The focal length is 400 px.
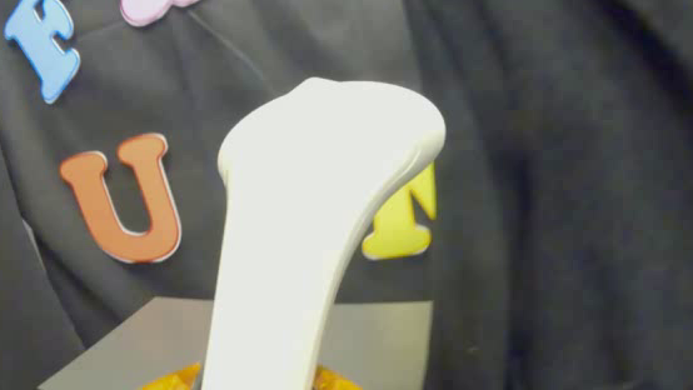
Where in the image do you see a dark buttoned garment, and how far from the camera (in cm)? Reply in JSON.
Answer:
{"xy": [594, 188], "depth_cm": 17.1}

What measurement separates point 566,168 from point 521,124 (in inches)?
1.36

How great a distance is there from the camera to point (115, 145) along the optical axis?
28.21 inches

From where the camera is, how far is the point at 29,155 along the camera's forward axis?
0.72 m

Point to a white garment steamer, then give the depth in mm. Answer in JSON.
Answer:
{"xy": [287, 275], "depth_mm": 115}

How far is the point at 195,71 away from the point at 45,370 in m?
0.91

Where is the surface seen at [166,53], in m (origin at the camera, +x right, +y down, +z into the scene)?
(-0.317, -0.308, 0.649)

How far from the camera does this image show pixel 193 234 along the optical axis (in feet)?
2.48

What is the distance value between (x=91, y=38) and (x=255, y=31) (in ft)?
1.19

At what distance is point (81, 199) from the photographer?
764mm

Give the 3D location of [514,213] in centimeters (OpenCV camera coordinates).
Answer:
(9.3, 1.0, 20.6)

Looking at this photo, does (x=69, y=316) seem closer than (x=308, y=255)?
No

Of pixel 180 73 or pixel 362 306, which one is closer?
pixel 362 306

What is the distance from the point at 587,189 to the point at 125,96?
0.78 meters

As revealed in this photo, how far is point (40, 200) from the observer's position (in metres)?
0.74

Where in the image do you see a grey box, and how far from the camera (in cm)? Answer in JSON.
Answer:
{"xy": [144, 356], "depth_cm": 45.6}

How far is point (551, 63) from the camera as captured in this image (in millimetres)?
171

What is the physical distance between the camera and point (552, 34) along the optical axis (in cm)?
16.7

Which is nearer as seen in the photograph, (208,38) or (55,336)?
(208,38)

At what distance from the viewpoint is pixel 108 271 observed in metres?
0.82
